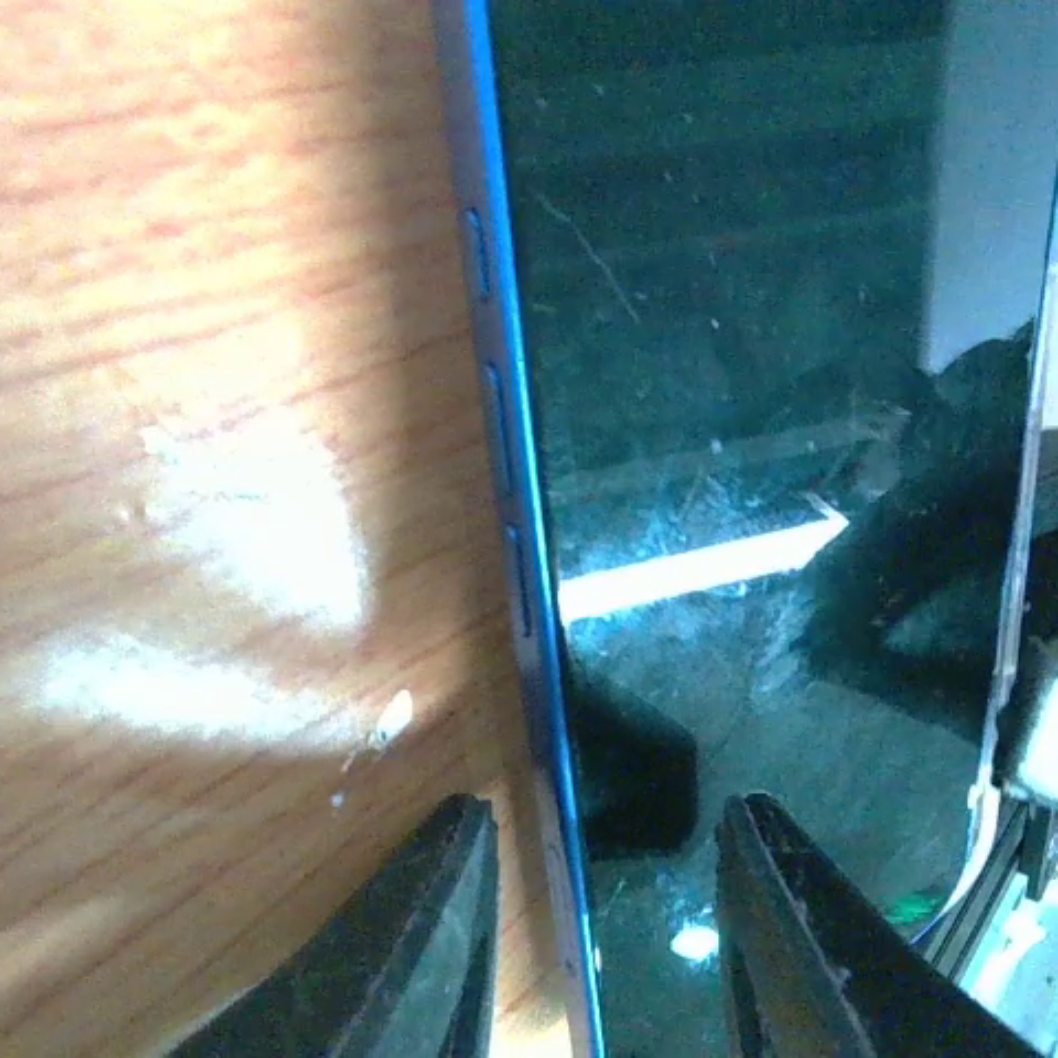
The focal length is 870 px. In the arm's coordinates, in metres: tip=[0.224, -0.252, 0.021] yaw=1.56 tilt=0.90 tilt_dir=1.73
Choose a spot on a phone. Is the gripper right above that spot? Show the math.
Phone: pixel (759, 221)
Where the gripper would land: (609, 847)
Error right in the image ≈ 0.013 m
Error up in the image ≈ 0.065 m
Image right, in the arm's axes = (cos(yaw), sin(yaw)) = (cos(1.56), sin(1.56)) = (0.011, 1.000)
Image up, in the arm's axes = (-sin(yaw), cos(yaw)) = (-1.000, 0.011)
Move = error right * image right + error up * image up = 0.013 * (0.011, 1.000) + 0.065 * (-1.000, 0.011) = (-0.065, 0.014) m
Target = tip + move = (0.224, -0.252) + (-0.065, 0.014) = (0.159, -0.238) m
Distance to move = sqrt((-0.065)^2 + 0.014^2) = 0.066 m
Lined up (within 0.02 m)? 0.066 >= 0.02, so no
